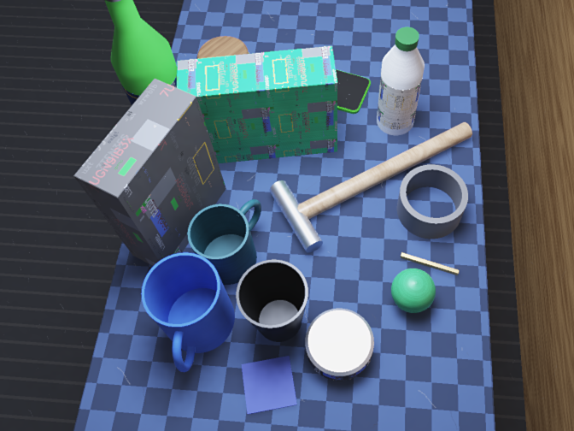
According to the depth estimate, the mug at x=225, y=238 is 84.2 centimeters from the camera.
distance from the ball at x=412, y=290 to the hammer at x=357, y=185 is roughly 18.4 centimeters
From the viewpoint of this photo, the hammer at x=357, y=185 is 84.3 centimeters away.
